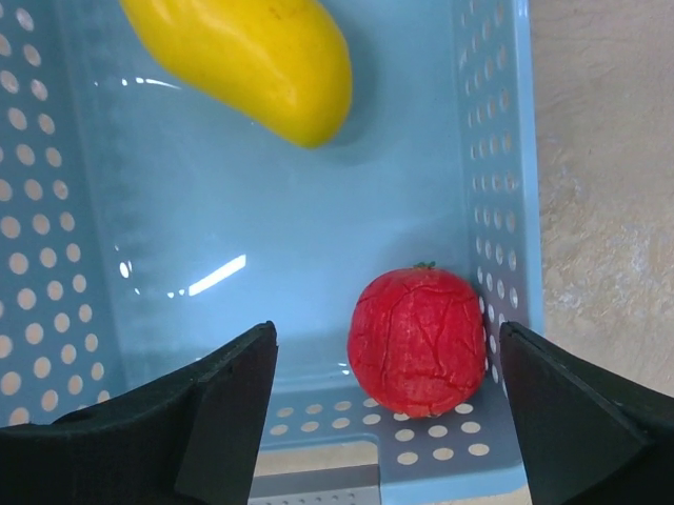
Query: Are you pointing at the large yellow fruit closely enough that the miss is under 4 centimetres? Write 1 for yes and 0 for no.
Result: 0
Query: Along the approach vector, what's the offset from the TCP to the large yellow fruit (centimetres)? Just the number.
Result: 9.7
